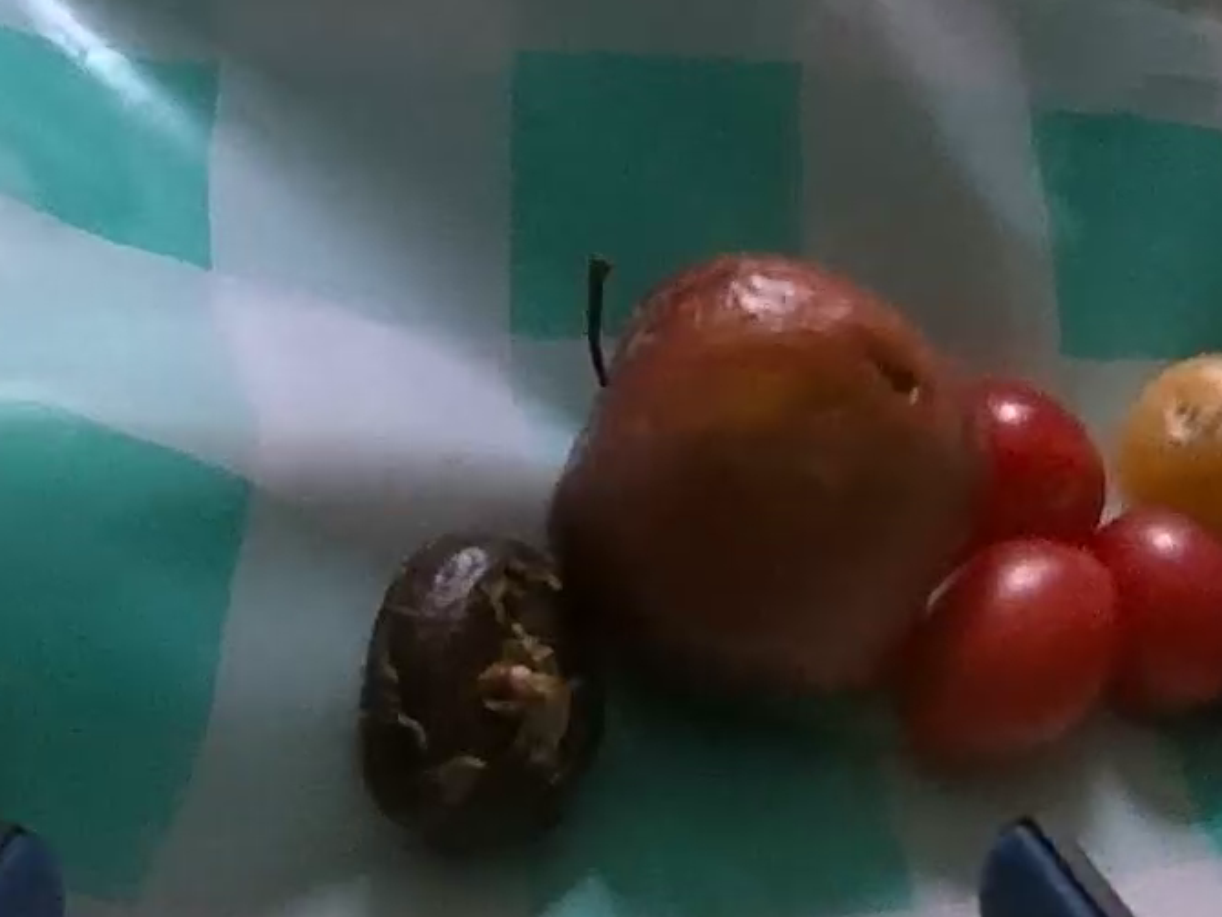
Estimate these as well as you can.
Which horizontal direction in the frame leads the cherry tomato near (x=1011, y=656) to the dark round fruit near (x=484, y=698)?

left

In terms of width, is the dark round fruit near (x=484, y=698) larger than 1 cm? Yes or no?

yes

